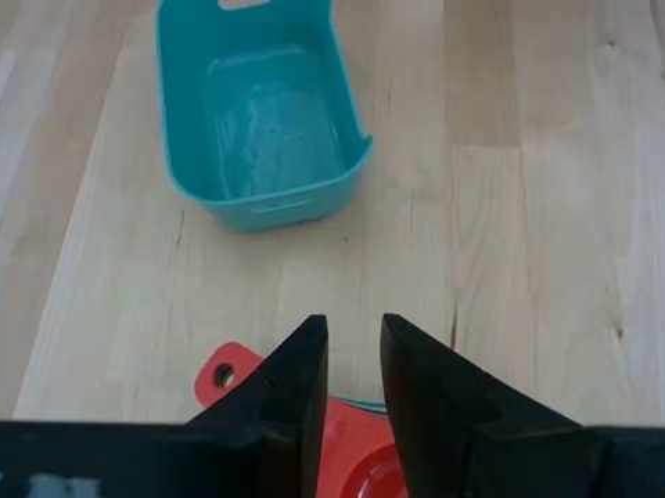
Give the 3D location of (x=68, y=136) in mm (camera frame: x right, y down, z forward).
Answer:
(-183, -78, 301)

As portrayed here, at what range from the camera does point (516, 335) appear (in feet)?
0.81

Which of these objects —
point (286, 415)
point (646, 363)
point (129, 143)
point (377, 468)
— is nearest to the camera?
point (286, 415)

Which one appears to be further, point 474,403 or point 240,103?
point 240,103

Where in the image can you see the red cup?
(327, 429)

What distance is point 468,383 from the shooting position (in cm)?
7.1

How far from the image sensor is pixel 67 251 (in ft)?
0.89

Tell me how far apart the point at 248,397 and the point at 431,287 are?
20.5 centimetres

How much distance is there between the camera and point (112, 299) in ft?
0.85

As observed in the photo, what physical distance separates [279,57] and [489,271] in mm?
202

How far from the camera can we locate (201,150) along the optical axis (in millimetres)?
274

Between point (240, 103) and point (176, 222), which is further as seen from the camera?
point (240, 103)

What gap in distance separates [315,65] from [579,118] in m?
0.18

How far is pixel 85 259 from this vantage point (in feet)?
0.88

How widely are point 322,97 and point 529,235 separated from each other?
158mm

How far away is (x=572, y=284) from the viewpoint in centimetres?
25.7

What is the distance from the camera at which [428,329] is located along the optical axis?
25.0cm

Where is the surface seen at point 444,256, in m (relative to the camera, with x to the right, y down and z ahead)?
(0.064, 0.004, 0.264)
